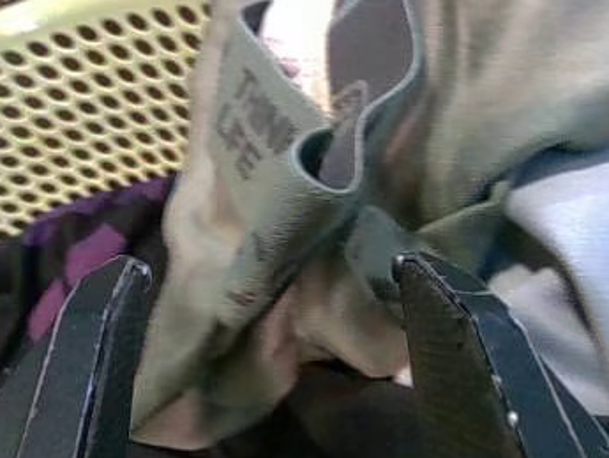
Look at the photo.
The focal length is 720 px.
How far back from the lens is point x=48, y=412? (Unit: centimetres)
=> Roughly 7.1 cm.
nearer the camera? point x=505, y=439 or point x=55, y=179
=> Point x=505, y=439.
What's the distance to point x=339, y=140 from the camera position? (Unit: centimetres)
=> Roughly 14.2 cm.
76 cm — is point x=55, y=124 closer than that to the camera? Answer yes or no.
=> Yes.
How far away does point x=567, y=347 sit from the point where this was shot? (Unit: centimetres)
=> Roughly 12.7 cm.
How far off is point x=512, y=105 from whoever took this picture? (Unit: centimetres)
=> Roughly 14.0 cm.
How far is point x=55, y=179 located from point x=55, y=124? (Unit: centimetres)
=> Roughly 2.7 cm.
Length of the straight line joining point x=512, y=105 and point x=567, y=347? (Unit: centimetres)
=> Roughly 4.5 cm.
